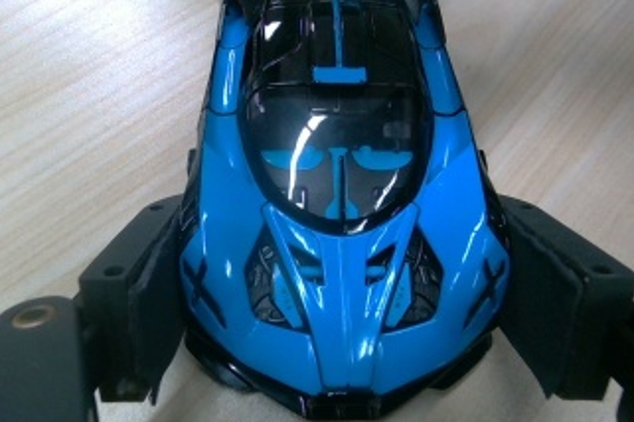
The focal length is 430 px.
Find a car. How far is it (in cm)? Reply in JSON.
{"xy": [344, 241], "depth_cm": 7.7}
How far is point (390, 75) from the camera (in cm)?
8.7
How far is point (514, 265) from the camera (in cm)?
7.8
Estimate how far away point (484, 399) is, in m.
0.092
